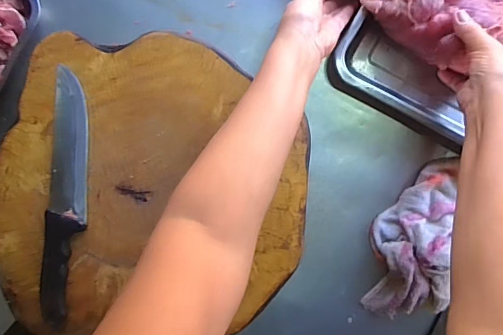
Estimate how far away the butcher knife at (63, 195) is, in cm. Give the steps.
Edge pixels: (76, 75), (58, 329)
Physical span parallel to the image plane ~ 31.8 cm
Apparent span = sqrt((76 - 58)**2 + (329 - 75)**2) = 255 px
Focal length ~ 400 px
Depth = focal length * physical span / apparent span = 400 * 31.8 / 255 = 49.9 cm
